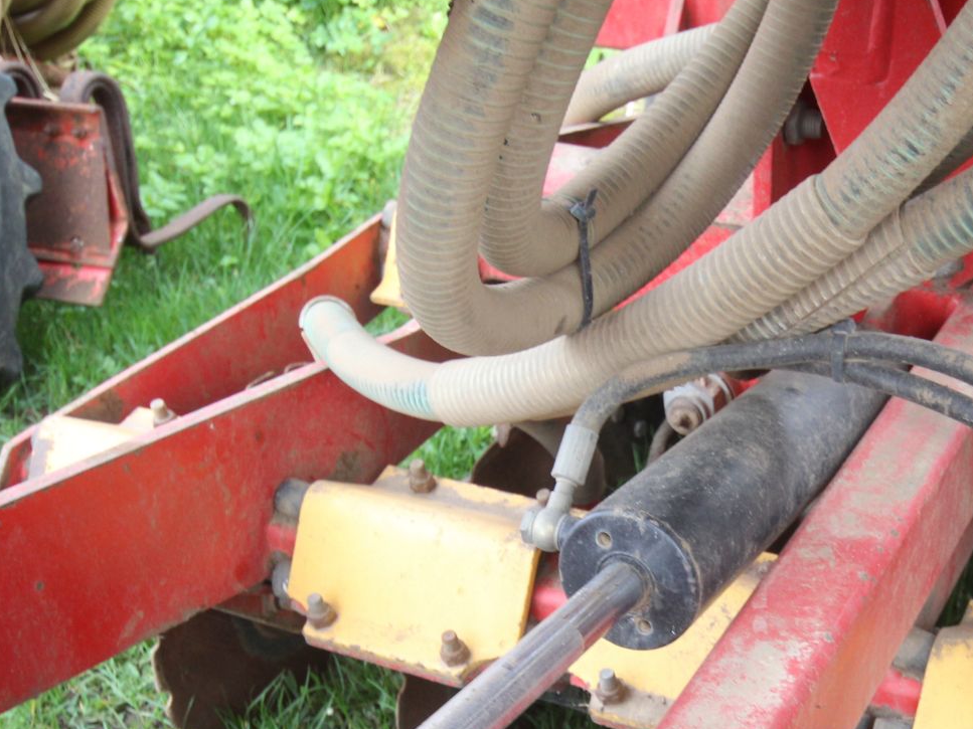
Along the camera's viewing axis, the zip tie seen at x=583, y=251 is 1.58 m out.
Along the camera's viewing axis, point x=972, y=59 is 1.38 m out.
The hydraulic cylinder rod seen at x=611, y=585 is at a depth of 1.46 m.
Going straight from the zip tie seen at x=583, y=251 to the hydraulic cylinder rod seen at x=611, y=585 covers 0.30 m.
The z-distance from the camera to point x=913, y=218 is 1.48 m.
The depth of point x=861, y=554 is 1.50 m.
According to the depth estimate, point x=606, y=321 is 1.61 m from the camera.
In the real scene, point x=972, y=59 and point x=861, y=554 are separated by 0.37 m, point to point.
